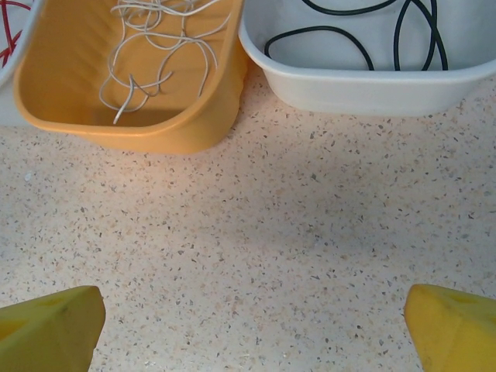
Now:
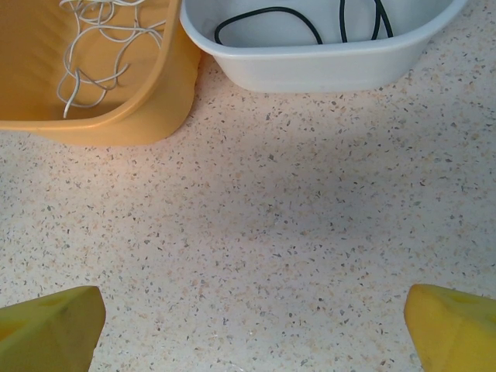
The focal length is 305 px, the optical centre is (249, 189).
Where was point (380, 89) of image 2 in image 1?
[430, 116]
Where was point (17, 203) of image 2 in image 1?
[51, 202]
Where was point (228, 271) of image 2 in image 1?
[263, 289]
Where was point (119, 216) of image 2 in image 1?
[154, 224]
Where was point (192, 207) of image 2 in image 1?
[229, 221]
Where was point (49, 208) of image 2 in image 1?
[82, 209]
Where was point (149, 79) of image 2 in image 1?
[205, 92]
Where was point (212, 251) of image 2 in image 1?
[248, 267]
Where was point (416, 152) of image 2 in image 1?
[465, 183]
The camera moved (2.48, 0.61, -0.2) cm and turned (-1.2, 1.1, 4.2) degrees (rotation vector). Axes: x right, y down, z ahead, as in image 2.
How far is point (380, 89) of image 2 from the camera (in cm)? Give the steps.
Same point in image 1: (430, 116)
Lens distortion: small
Without the rotation = (430, 116) rotated by (1.2, -1.1, -4.2) degrees = (417, 97)
Shift in x = 417 - 380 = 37 px
Pixels from centre = 417 - 249 = 168 px
Depth = (focal length * move right - pixels from centre * move ahead) / shift = (305 * 2.48 - 168 * (-0.2)) / 37 = (756.4 - (-33.6)) / 37 = 790 / 37 = 21.4 cm
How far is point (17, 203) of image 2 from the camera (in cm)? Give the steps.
Same point in image 1: (51, 202)
Lens distortion: small
Without the rotation = (51, 202) rotated by (1.2, -1.1, -4.2) degrees = (44, 211)
Shift in x = 44 - 17 = 27 px
Pixels from centre = 44 - 249 = -205 px
Depth = (focal length * move right - pixels from centre * move ahead) / shift = (305 * 2.48 - (-205) * (-0.2)) / 27 = (756.4 - 41) / 27 = 715.4 / 27 = 26.5 cm
